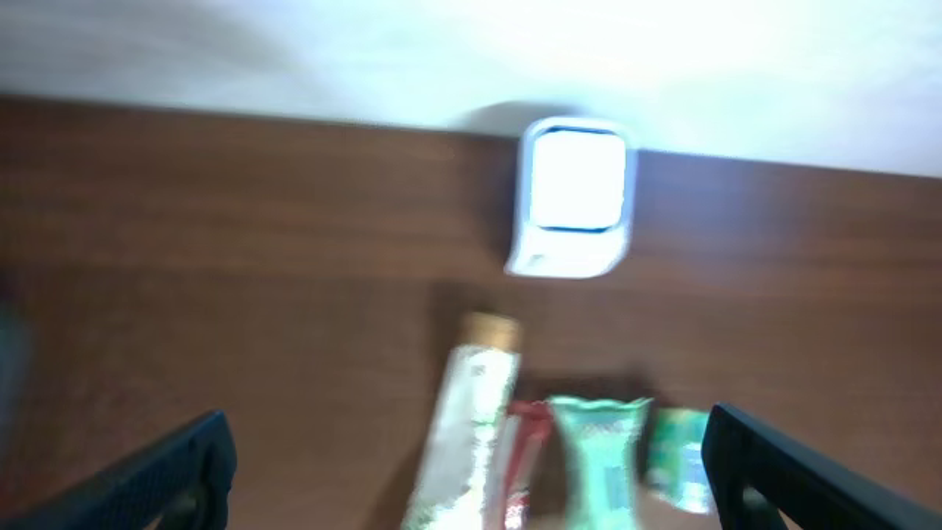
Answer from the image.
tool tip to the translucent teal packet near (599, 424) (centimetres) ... 31.2
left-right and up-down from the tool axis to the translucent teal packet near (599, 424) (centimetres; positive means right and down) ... 10.1, 20.6
